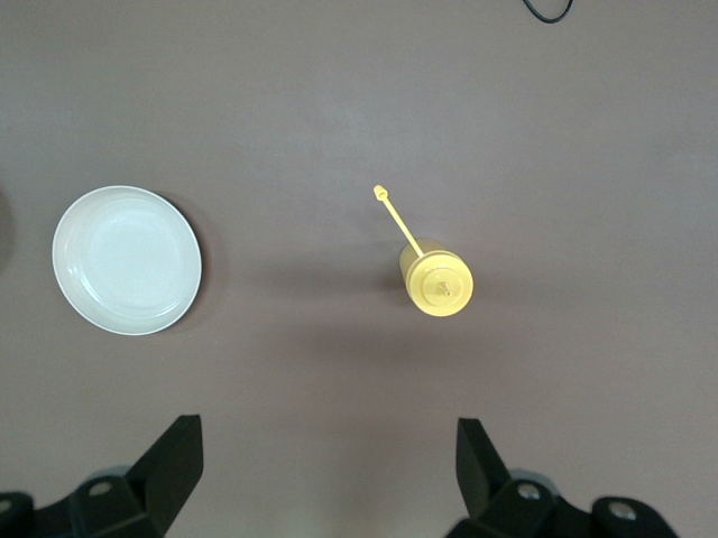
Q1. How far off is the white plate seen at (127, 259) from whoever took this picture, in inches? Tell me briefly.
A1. The camera is 22.9 inches from the white plate seen at (127, 259).

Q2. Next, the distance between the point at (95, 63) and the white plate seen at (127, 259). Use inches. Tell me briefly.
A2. roughly 10.0 inches

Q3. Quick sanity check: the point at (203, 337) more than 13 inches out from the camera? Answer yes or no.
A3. yes

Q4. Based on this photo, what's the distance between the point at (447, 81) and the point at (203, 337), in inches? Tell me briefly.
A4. Just about 18.5 inches.

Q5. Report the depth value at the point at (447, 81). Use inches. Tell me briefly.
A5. 21.3 inches.

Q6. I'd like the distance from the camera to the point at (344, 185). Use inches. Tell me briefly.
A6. The depth is 22.2 inches.

